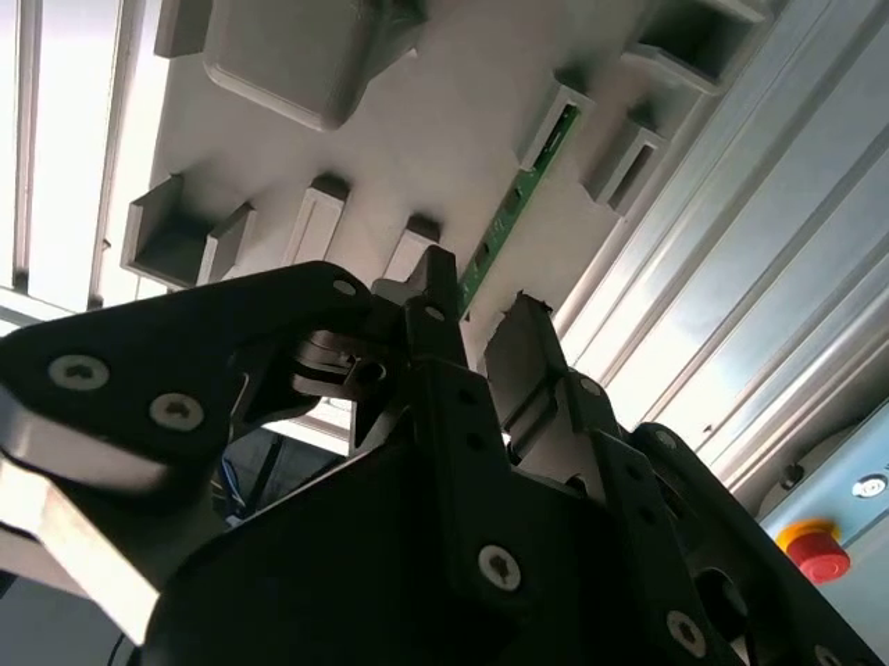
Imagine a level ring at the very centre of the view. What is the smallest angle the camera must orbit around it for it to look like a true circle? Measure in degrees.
32

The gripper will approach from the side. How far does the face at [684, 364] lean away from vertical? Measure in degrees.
90

